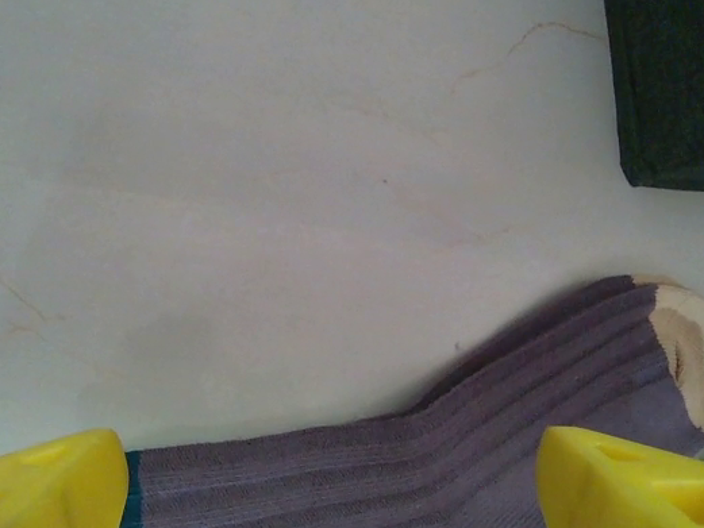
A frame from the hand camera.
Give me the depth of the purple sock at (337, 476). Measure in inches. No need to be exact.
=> Relative to the camera, the purple sock at (337, 476) sits at a depth of 7 inches.
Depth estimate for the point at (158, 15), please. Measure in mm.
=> The distance between the lens and the point at (158, 15) is 195 millimetres.
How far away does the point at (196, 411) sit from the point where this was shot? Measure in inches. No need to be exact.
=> The point at (196, 411) is at a depth of 7 inches.
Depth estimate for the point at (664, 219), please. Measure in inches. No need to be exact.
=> The point at (664, 219) is at a depth of 10 inches.
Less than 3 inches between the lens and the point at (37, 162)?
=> no
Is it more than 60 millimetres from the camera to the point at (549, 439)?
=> yes
